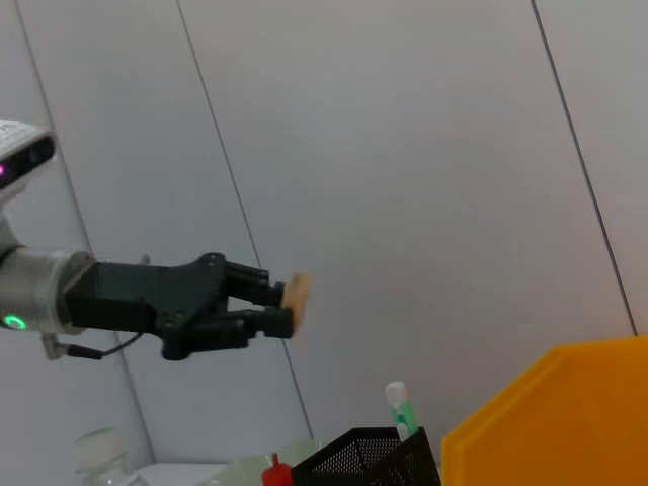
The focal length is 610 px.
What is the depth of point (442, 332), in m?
0.607
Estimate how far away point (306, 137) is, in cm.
67.1
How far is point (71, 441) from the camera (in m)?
0.949
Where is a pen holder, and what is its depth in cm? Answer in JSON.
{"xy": [368, 456], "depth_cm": 47.1}
